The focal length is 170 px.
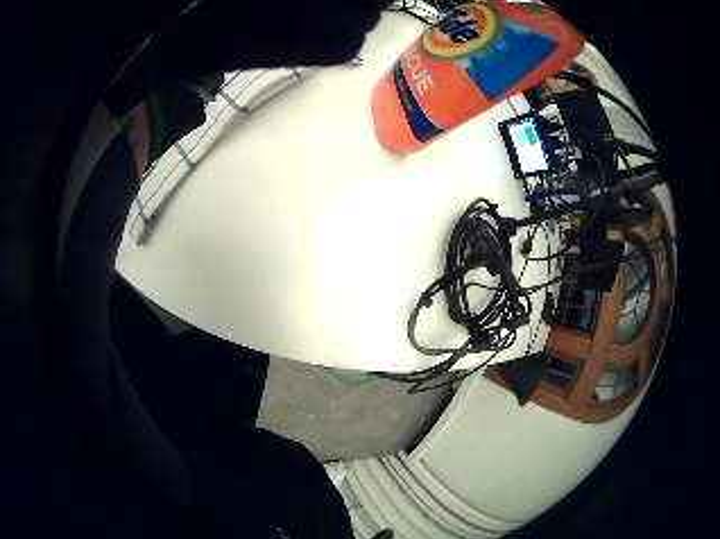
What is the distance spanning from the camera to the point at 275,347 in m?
0.107

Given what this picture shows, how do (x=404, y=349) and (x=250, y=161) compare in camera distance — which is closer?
(x=250, y=161)

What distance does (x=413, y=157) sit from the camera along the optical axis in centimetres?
14.1

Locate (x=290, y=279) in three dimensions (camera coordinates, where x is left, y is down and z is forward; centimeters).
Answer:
(4.6, 0.7, 10.9)

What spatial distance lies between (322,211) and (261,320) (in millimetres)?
86

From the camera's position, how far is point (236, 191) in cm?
9.1

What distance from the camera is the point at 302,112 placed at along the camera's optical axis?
0.324ft

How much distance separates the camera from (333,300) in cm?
12.1

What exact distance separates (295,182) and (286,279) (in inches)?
2.63

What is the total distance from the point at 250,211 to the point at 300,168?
46mm

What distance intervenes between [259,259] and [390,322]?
11.2cm

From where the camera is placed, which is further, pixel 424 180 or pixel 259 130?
pixel 424 180

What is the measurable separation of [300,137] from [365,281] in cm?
12.2

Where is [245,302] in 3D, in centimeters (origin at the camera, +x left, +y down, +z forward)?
(7.5, 2.2, 9.9)

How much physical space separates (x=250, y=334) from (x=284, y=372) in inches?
38.44

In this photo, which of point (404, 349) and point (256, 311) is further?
point (404, 349)

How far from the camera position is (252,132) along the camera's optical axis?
0.088 meters

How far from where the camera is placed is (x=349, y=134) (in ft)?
0.386

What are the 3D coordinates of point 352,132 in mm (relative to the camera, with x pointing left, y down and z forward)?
(8, -116, 118)

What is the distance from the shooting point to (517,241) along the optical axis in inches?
9.68

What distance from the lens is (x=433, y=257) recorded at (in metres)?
0.152
